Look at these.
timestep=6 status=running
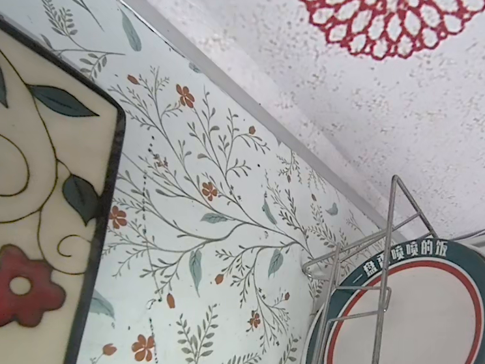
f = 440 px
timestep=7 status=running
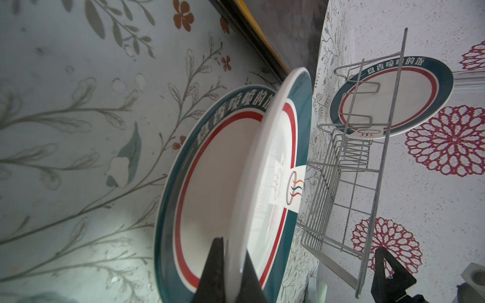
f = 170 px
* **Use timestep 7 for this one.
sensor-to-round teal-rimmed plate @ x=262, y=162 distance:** 0.072 m
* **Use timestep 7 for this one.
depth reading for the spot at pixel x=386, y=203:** 0.582 m
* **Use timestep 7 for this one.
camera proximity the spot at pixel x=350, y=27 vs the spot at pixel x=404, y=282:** The spot at pixel x=404, y=282
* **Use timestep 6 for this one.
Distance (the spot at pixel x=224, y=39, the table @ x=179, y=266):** 0.225 m
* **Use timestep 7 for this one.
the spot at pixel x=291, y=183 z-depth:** 0.217 m
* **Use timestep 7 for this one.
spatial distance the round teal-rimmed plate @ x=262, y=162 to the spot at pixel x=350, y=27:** 0.627 m
